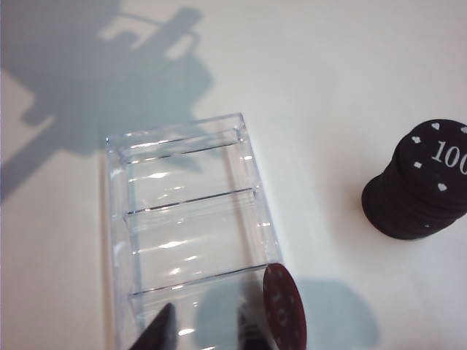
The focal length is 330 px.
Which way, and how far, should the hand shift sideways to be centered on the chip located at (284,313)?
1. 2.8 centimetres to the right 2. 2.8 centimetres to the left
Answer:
1
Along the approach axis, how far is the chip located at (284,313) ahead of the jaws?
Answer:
2.6 centimetres
